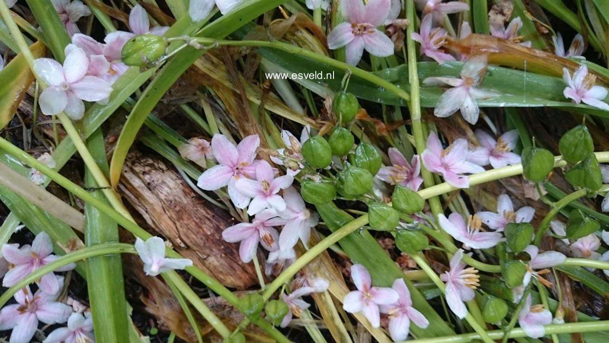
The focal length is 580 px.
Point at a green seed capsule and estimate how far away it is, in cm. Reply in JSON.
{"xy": [143, 50], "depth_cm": 14.5}
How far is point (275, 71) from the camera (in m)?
0.189
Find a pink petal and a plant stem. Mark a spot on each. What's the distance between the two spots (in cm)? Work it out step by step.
Pink petal: at (215, 178), depth ≈ 17.4 cm
Plant stem: at (442, 288), depth ≈ 17.3 cm
Difference across the image ≈ 7.5 cm
Depth difference = 17.4 - 17.3 = 0.1 cm
Total distance = √(difference across the image² + depth difference²) = √(7.5² + 0.1²) = 7.5 cm
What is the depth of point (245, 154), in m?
0.176
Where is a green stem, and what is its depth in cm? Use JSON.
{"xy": [556, 212], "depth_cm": 16.4}
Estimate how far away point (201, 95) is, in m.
0.188
